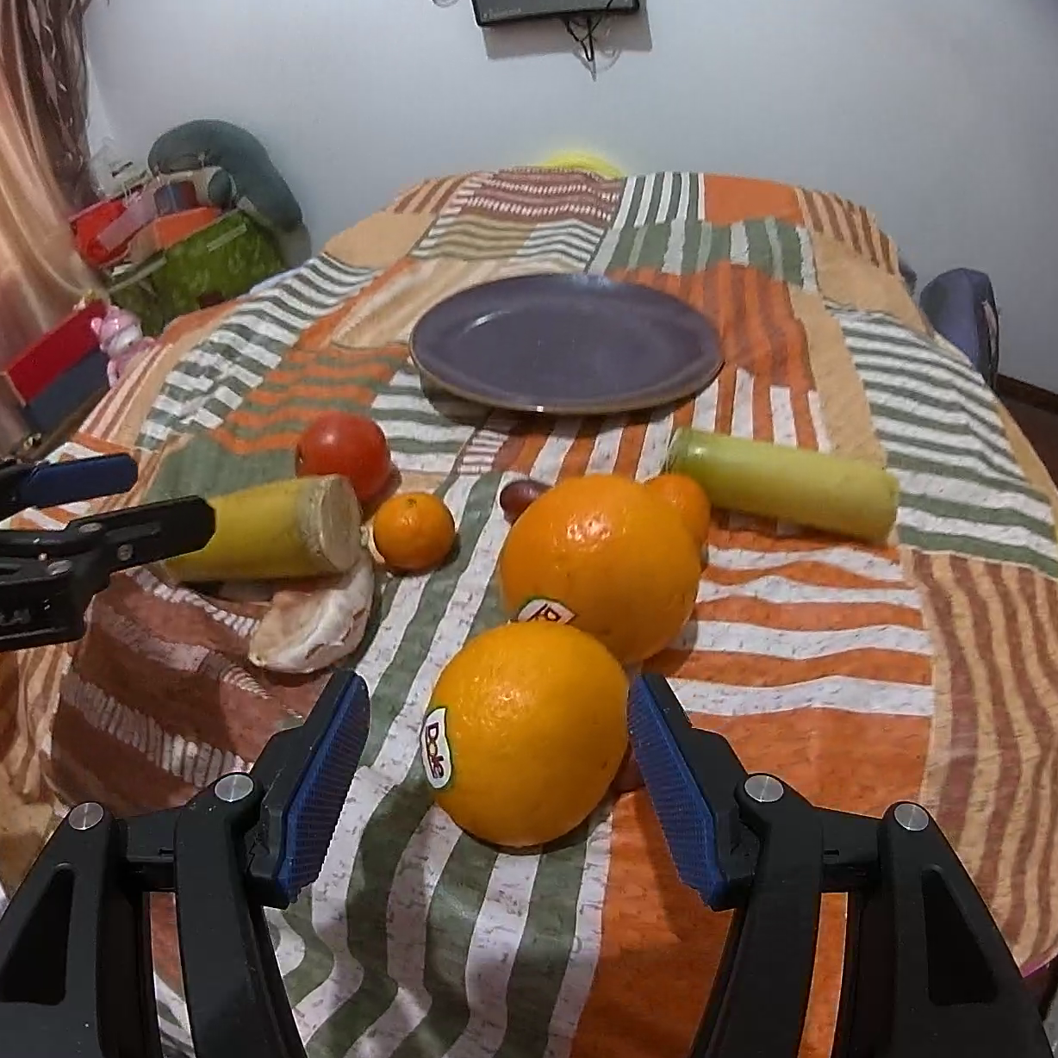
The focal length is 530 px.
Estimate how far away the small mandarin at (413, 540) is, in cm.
21.7
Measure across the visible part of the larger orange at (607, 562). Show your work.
Physical size ≈ 6.4 cm
Opposite edges: (514, 524), (695, 599)
Size in the image = √((695 - 514)² + (599 - 524)²) = 196 px
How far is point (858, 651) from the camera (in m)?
0.159
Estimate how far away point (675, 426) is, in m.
0.255
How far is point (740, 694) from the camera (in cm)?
16.7
